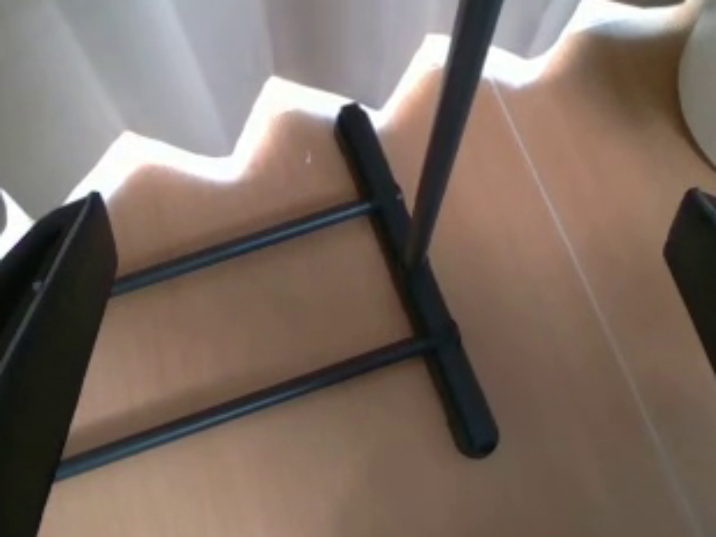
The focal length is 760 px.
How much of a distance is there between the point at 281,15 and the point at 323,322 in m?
0.318

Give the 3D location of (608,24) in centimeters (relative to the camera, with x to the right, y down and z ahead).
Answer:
(31.1, -30.5, 94.1)

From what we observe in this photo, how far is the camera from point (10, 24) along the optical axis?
1.928ft

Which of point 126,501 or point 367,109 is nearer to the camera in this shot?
point 126,501

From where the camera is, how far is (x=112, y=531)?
735 mm

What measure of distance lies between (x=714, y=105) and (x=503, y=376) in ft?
1.229

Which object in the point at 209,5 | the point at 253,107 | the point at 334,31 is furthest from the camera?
the point at 253,107

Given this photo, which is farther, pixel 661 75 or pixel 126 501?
pixel 661 75

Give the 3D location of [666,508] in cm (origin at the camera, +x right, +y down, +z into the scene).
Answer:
(30.0, 23.4, 75.2)

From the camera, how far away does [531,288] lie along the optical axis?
83.0 centimetres

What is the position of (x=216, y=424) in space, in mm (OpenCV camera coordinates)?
(-142, 156, 764)

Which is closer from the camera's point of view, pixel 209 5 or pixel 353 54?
pixel 209 5

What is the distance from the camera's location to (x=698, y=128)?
2.850 feet

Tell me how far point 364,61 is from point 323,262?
0.718 ft

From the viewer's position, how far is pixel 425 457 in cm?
76.5

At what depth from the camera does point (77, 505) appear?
0.742 metres

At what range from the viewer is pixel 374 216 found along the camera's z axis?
846 mm

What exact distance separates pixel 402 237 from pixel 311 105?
201 millimetres

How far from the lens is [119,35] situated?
0.638 meters

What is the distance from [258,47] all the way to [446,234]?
11.27 inches

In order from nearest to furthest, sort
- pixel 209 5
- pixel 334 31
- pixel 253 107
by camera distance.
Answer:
pixel 209 5 → pixel 334 31 → pixel 253 107

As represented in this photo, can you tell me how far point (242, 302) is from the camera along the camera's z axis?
0.815m

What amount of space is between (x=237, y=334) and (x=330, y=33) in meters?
0.324
